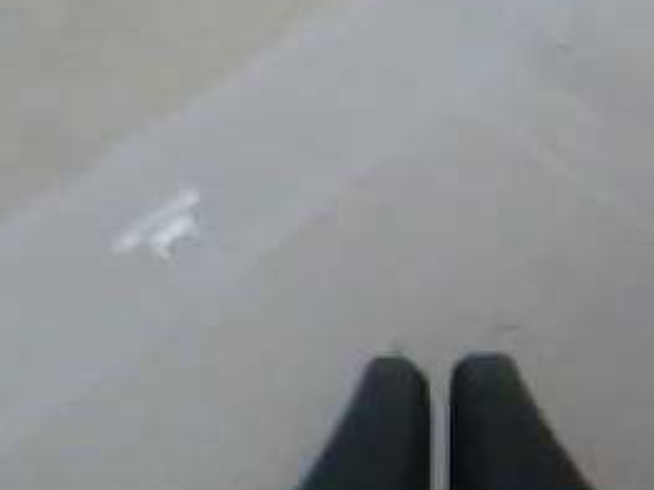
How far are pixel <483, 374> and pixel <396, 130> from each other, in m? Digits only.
0.319
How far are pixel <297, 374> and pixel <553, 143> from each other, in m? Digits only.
0.121
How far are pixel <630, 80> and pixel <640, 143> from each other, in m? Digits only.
0.031
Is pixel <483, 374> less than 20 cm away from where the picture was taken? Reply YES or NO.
YES
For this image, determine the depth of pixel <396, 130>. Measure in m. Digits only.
0.428
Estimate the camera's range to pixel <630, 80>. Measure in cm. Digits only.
43.0
